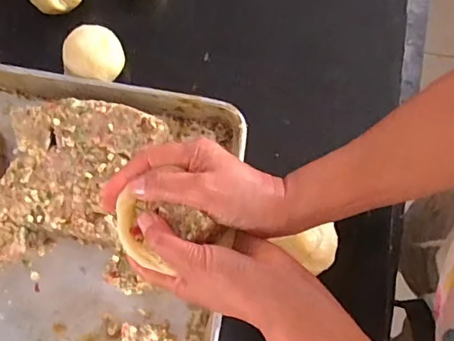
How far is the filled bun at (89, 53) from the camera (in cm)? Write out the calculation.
Edge pixels: (61, 53), (124, 53)
Physical size: about 7.8 cm
Size in pixels = 124 - 61 = 63 px
Focal length: about 480 px
Depth = focal length * physical size / size in pixels = 480 * 7.8 / 63 = 59.4 cm
